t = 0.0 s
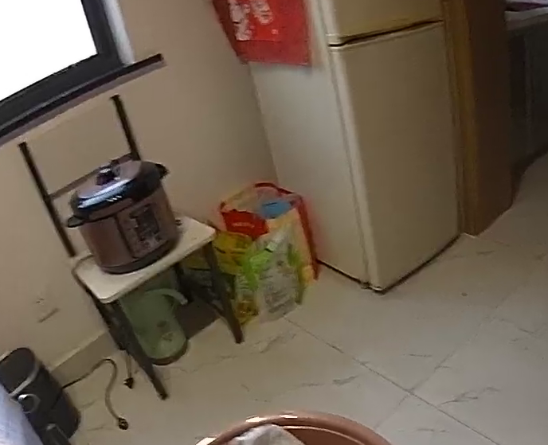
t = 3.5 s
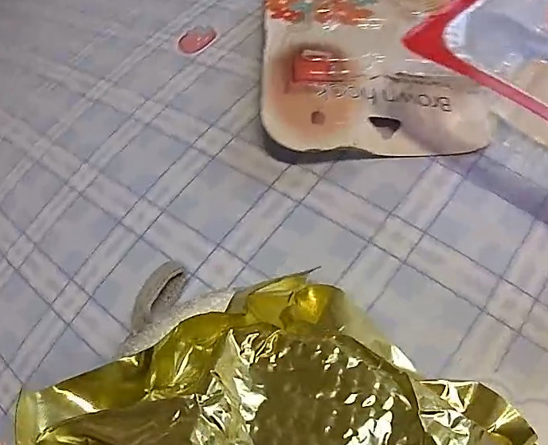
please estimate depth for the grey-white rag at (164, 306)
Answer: About 0.6 ft.
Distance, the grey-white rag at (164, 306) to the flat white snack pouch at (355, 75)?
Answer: About 0.4 ft.
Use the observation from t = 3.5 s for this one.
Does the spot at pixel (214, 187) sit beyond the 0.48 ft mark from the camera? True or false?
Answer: True.
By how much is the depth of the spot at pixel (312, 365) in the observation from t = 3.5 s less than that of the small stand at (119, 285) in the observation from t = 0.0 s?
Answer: 4.0 ft.
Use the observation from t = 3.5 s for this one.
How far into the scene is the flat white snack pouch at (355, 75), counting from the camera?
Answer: About 0.7 ft.
